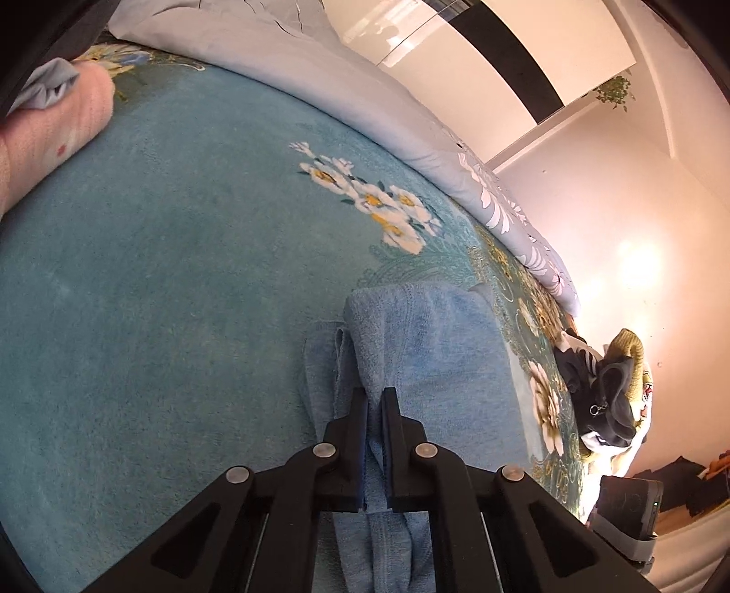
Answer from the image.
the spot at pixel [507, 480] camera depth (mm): 62
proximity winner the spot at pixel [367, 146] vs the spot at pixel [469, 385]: spot at pixel [469, 385]
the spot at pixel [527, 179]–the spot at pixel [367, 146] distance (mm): 3178
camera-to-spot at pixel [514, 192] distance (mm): 2704
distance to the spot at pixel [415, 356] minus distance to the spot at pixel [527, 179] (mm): -2432
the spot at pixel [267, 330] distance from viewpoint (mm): 146
